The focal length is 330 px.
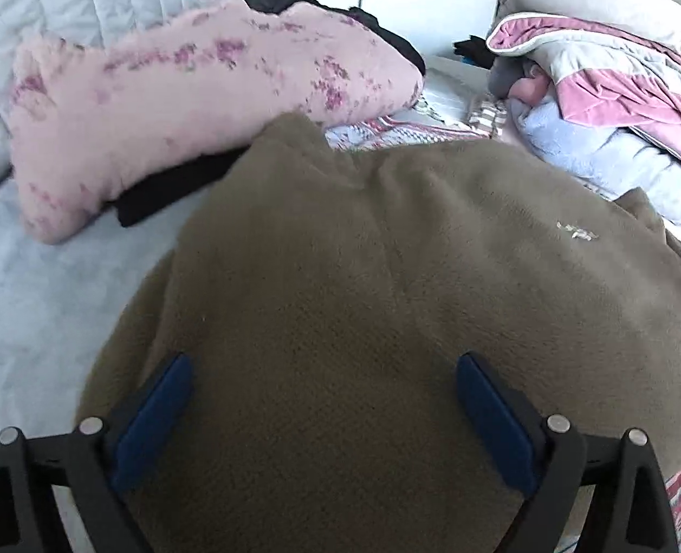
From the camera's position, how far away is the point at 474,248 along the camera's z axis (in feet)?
0.549

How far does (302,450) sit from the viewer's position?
3.54 inches

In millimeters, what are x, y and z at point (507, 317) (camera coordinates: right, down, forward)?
(73, 18, 133)

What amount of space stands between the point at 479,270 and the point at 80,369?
0.251 meters

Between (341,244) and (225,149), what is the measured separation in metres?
0.188

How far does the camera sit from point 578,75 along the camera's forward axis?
1.041ft

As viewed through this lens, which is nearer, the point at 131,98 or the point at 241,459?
the point at 241,459

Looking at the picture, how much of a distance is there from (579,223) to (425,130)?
302 millimetres

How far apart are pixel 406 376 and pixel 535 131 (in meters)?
0.475

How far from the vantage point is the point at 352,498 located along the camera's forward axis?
0.264ft

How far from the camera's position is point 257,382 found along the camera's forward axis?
10.5 centimetres

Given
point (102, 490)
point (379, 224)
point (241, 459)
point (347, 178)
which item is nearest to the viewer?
point (102, 490)

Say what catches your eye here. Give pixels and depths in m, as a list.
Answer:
- black garment [174, 188]: 0.280 m
- pink floral pillow [185, 102]: 0.238 m
- olive-brown fleece sweater [390, 270]: 0.153 m

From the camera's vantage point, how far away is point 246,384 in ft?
0.343

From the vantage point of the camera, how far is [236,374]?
0.350 feet

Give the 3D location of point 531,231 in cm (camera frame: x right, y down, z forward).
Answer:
(12.2, -2.9, 18.7)

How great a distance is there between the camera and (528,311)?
136 mm

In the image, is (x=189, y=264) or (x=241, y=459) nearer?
(x=241, y=459)
